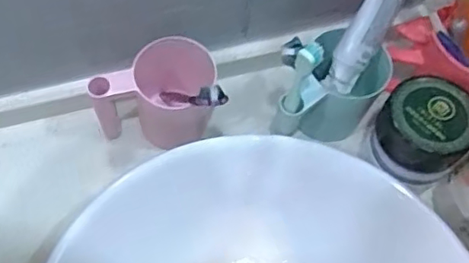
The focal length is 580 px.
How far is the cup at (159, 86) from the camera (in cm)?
56.9
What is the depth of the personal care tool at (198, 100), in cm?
52.3
